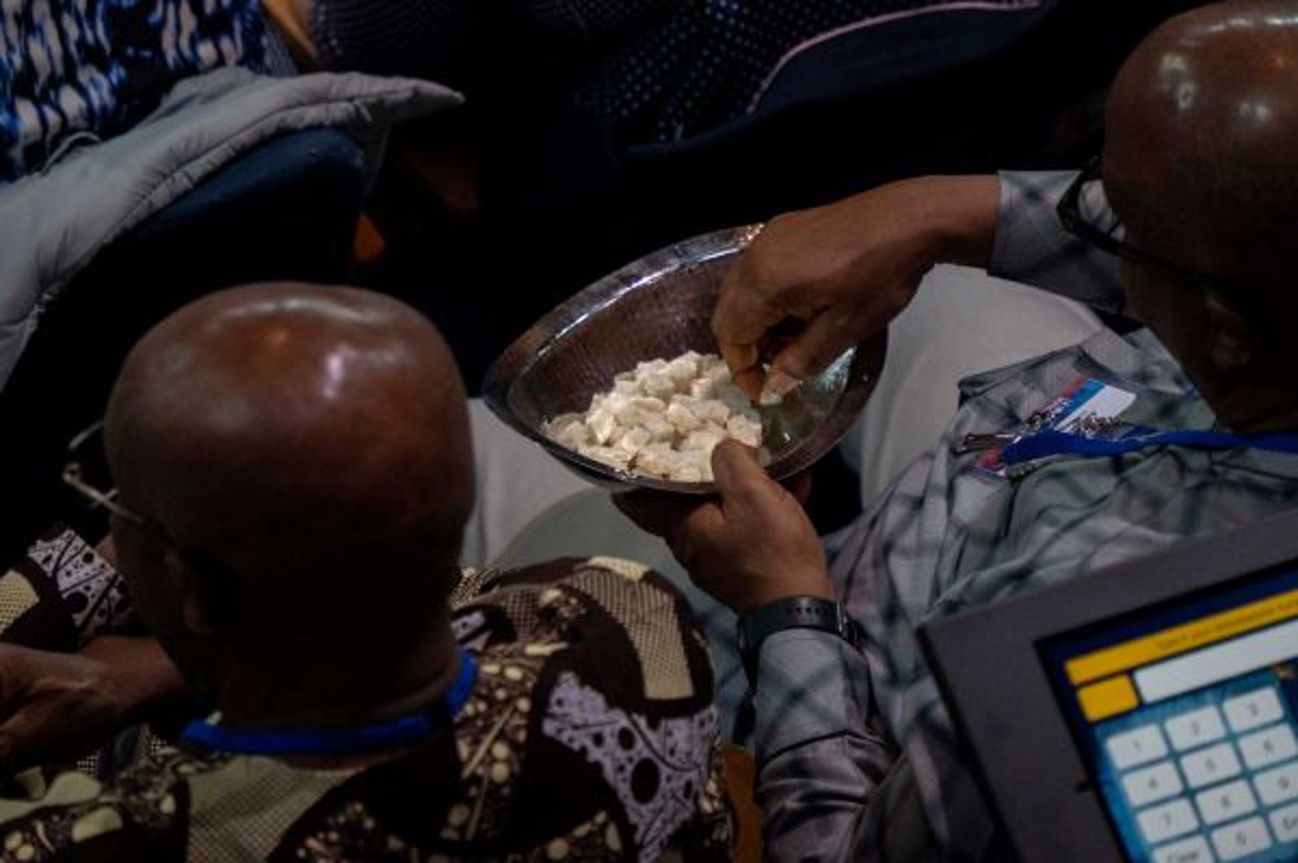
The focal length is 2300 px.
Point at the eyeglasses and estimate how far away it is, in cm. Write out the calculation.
Location: (1117, 245)
Endpoints: (1061, 197), (1242, 297)
Size in the image = √((1242 - 1061)² + (297 - 197)²) = 207 px
Physical size ≈ 12.0 cm
Distance from the camera = focal length × physical size / size in the image = 2300 × 12.0 / 207 = 133.3 cm
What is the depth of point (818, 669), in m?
1.357
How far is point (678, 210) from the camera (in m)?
1.974
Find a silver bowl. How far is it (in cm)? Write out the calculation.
Location: (660, 329)
Endpoints: (509, 347), (877, 377)
Size in the image = √((877 - 509)² + (377 - 347)²) = 369 px
Physical size ≈ 25.1 cm
Distance from the camera = focal length × physical size / size in the image = 2300 × 25.1 / 369 = 156.4 cm
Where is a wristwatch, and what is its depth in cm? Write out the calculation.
Location: (792, 619)
Endpoints: (738, 639), (846, 613)
Size in the image = √((846 - 738)² + (639 - 613)²) = 111 px
Physical size ≈ 6.7 cm
Distance from the camera = focal length × physical size / size in the image = 2300 × 6.7 / 111 = 138.8 cm
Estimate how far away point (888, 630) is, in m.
1.427
